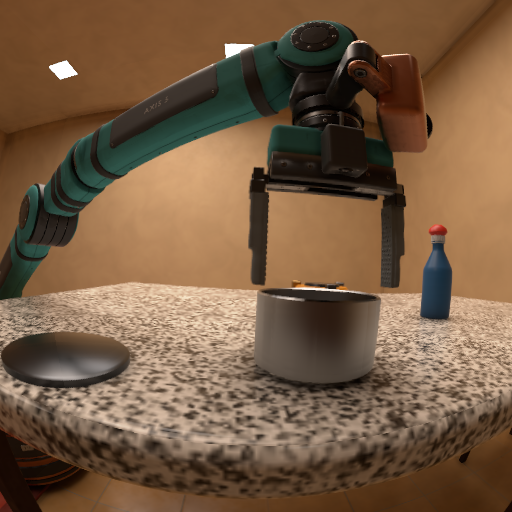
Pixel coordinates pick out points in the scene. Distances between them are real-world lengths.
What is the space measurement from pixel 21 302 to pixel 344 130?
0.542 metres

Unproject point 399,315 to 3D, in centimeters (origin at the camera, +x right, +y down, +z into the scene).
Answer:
(30.5, 12.6, 49.3)

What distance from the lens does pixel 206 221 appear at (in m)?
3.051

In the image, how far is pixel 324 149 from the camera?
7.31 inches

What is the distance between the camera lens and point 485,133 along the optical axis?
1.353m

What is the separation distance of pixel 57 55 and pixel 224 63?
3248 millimetres

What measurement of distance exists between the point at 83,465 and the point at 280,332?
17.1 centimetres

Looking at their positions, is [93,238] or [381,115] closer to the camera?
[381,115]

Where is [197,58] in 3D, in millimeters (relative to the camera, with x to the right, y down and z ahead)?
(-619, -2089, 2191)

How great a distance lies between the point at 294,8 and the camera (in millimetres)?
1491

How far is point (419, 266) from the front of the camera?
7.836 ft

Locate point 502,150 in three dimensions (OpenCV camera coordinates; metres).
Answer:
(1.809, -0.774, 1.211)

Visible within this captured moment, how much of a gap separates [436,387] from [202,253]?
2982 mm

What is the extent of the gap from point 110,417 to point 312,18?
2.665 m

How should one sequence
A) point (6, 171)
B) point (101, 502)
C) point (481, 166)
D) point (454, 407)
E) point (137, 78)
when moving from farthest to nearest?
point (6, 171) > point (137, 78) > point (481, 166) > point (101, 502) > point (454, 407)

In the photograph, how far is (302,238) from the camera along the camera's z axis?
3.095 m

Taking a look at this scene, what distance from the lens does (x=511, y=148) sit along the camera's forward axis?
1119 millimetres

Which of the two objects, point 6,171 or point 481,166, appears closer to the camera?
point 481,166

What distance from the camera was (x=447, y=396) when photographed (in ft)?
0.457

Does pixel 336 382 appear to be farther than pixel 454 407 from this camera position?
Yes

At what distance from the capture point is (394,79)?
0.143 metres

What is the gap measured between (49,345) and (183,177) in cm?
314.4

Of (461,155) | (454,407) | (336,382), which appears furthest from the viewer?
(461,155)
